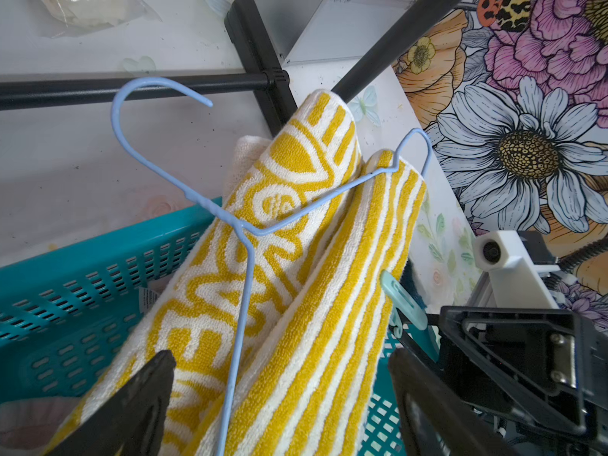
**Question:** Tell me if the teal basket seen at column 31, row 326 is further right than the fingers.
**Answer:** nope

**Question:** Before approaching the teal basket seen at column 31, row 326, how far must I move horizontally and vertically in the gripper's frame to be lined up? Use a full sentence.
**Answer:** Move the gripper 166 mm to the left and 46 mm down.

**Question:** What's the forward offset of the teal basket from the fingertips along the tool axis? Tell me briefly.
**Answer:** Approximately 58 mm.

